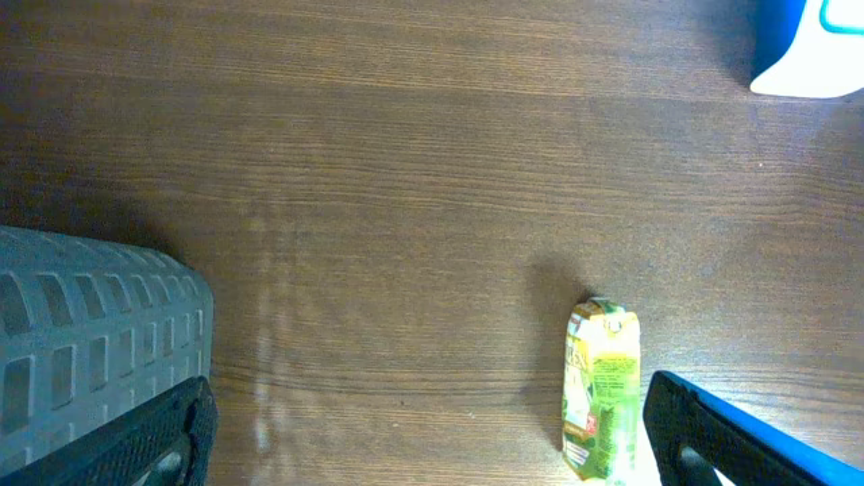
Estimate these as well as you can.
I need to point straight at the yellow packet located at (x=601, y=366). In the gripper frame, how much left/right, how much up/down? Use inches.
In the tool frame, pointing the fingers straight at the yellow packet located at (x=601, y=366) calls for a shift of 4.9 in to the right and 6.0 in down.
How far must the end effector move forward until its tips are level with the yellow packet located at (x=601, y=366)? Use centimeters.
The yellow packet located at (x=601, y=366) is 18.1 cm ahead.
